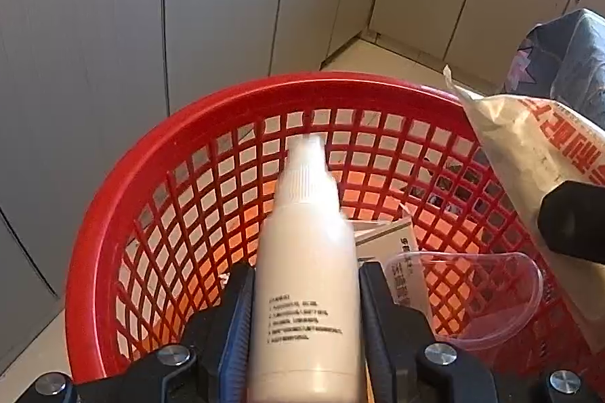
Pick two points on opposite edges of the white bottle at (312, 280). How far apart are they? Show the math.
Physical span ≈ 2.6 cm
Opposite edges: (255, 280), (357, 280)
Span in pixels = 357 − 255 = 102 px
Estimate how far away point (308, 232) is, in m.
0.110
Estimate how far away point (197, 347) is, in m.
0.084
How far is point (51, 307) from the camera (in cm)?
69.5
